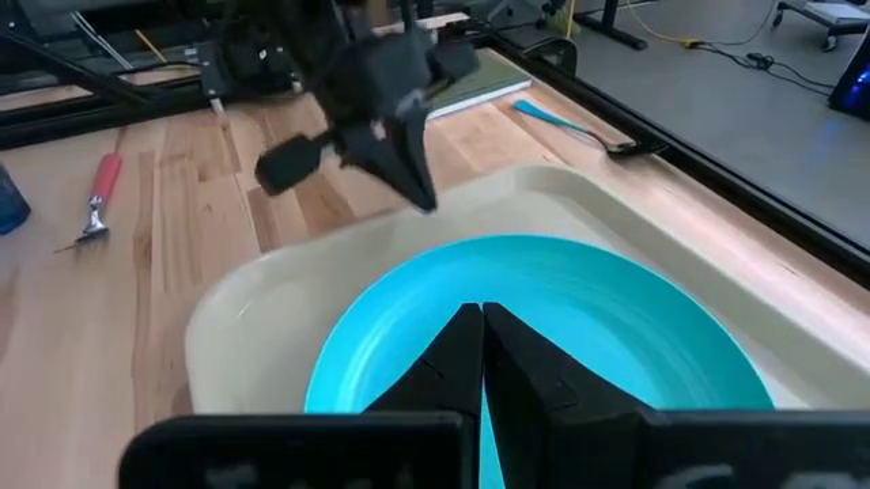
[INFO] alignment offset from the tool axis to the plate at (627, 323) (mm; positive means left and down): (-114, 101)
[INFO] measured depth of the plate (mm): 304
